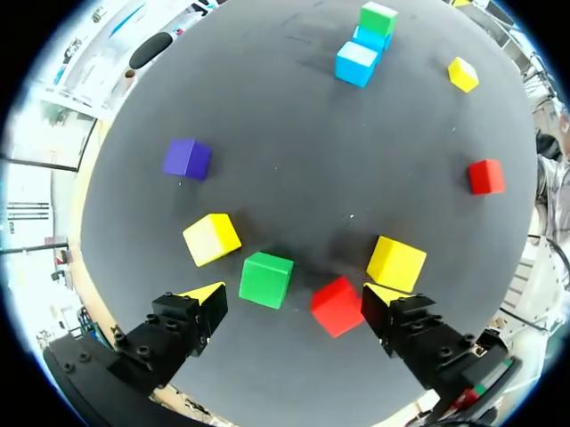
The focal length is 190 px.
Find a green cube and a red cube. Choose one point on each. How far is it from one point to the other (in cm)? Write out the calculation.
Green cube: at (265, 280), depth ≈ 11.7 cm
Red cube: at (337, 305), depth ≈ 11.2 cm
Offset across the image ≈ 5.0 cm
Depth offset = 11.7 - 11.2 = 0.5 cm
Distance = √(offset across the image² + depth offset²) = √(5.0² + 0.5²) = 5.0 cm
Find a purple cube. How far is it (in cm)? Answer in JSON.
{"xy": [188, 159], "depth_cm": 12.7}
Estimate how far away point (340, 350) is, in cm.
14.0
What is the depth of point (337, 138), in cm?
14.0
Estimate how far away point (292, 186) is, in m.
0.145
